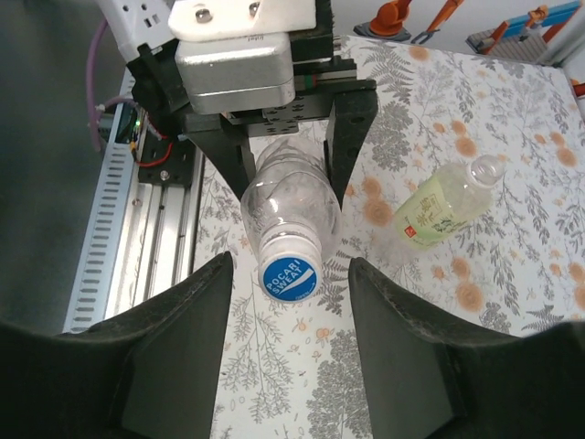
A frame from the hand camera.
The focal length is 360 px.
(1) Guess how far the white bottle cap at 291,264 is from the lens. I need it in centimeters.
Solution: 16.1cm
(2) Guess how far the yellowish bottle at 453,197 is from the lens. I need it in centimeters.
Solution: 34.7cm
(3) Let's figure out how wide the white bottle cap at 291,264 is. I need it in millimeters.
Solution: 29mm
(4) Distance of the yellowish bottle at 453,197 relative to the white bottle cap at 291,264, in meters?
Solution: 0.247m
